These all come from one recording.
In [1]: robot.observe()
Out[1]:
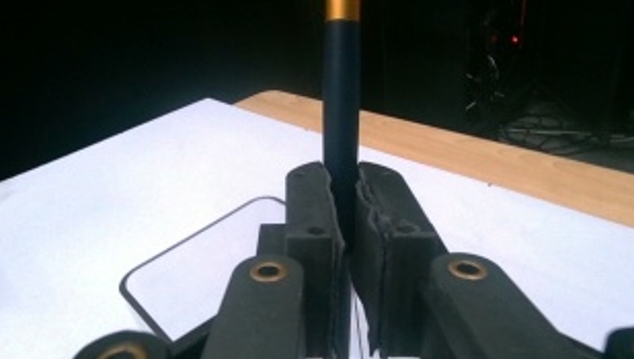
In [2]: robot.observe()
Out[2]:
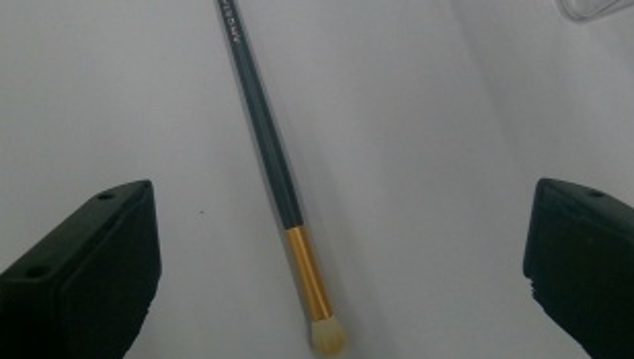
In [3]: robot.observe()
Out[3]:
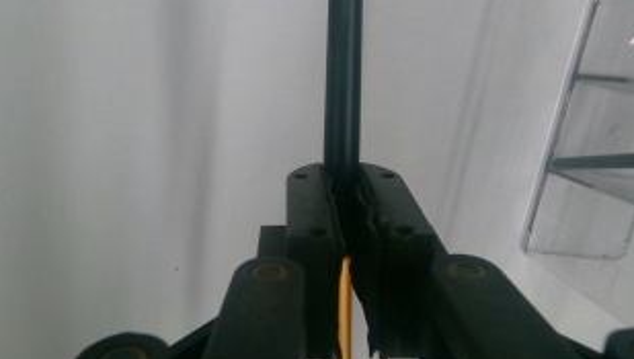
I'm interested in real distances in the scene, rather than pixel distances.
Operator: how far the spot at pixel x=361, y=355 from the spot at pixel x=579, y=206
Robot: Approx. 0.124 m
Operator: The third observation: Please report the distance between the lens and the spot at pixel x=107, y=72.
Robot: Approx. 0.160 m
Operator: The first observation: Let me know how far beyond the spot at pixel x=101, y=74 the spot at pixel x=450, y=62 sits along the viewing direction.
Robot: Approx. 0.410 m
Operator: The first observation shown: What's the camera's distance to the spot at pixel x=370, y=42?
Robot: Approx. 1.454 m
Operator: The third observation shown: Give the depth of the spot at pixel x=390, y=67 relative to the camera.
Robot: Approx. 0.180 m
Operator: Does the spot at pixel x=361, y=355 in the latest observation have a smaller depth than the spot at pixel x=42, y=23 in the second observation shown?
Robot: No
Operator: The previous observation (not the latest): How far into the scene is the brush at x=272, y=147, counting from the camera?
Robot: Approx. 0.166 m
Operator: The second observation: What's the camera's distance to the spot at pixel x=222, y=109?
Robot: Approx. 0.168 m
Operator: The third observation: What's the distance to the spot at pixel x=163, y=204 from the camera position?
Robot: Approx. 0.178 m
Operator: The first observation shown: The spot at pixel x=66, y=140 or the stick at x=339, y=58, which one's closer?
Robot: The stick at x=339, y=58
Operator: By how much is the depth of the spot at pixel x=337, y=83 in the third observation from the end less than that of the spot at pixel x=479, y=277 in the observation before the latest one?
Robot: 0.086 m
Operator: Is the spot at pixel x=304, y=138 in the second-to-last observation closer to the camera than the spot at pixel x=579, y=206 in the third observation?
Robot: Yes
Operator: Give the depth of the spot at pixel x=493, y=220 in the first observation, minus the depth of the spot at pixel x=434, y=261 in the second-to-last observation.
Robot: 0.133 m
